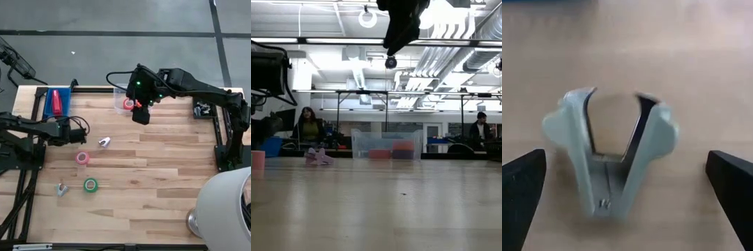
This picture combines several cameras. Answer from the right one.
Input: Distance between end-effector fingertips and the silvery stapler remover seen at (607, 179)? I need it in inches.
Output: I estimate 0.5 in.
